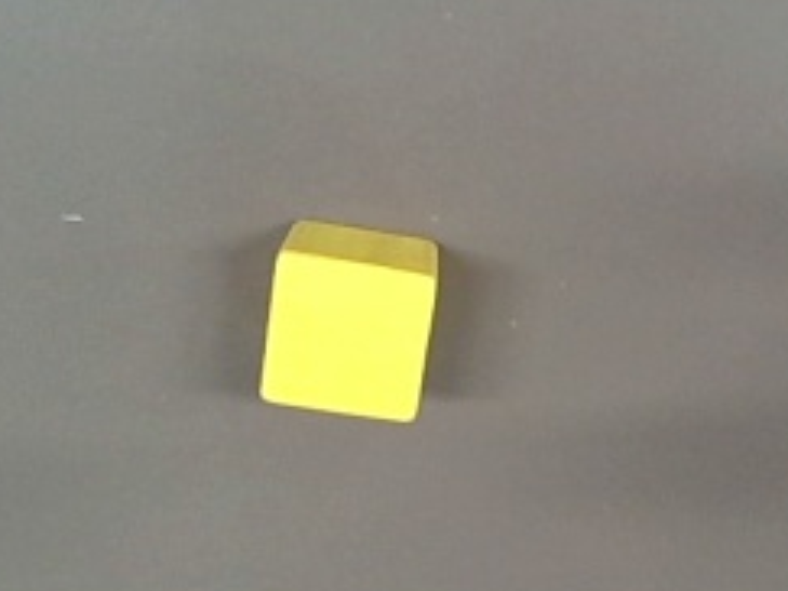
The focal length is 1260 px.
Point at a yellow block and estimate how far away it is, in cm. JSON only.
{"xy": [355, 323], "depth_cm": 38.5}
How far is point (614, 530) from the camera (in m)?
0.465
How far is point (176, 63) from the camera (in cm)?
40.6
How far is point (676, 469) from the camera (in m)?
0.460
